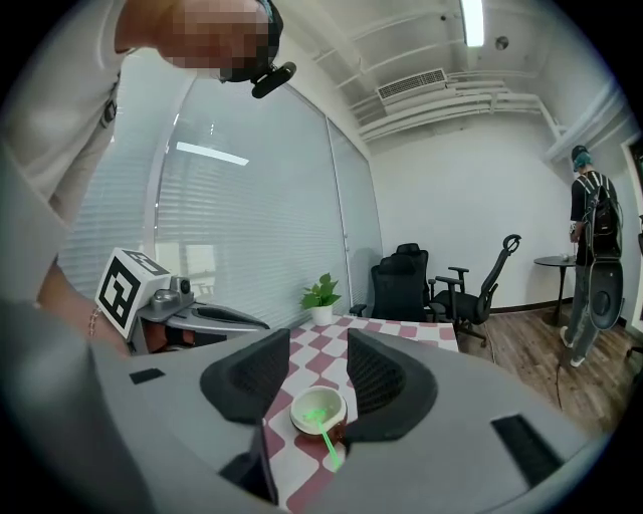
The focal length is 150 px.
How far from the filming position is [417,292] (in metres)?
1.151

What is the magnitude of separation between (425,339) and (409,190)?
2102 millimetres

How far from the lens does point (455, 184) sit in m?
1.492

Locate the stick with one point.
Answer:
[329,445]

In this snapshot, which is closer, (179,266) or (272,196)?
(179,266)

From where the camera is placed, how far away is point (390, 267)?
1.358 m

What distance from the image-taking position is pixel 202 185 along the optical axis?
0.421 metres

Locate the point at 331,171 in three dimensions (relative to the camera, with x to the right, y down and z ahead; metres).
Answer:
(0.078, -0.655, 1.096)

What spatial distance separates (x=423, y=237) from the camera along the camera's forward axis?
5.944ft

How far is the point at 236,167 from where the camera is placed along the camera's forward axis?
0.524 meters

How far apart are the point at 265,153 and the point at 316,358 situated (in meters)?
0.885

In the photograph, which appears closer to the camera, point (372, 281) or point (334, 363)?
point (334, 363)

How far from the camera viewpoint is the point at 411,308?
3.703 ft

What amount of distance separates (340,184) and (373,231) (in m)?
0.762

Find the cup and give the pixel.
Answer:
(318, 411)

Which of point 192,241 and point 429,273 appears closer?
point 192,241

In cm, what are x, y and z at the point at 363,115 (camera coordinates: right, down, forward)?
(64.8, -214.2, 180.7)

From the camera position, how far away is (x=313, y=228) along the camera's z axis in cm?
87.7

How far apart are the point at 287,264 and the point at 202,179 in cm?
49.7
